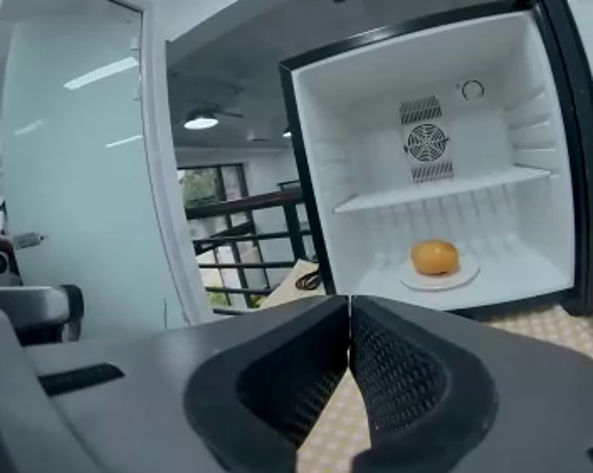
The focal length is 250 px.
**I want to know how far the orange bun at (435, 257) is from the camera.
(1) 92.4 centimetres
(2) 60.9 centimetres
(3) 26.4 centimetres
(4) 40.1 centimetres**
4

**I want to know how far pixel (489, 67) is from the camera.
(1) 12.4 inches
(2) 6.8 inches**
1

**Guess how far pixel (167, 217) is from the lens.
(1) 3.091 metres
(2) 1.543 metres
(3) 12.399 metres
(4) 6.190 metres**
2

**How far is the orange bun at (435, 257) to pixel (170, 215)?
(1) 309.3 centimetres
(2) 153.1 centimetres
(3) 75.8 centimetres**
2

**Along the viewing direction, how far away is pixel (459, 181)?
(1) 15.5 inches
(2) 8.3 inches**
1

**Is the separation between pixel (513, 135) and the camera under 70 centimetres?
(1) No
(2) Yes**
2

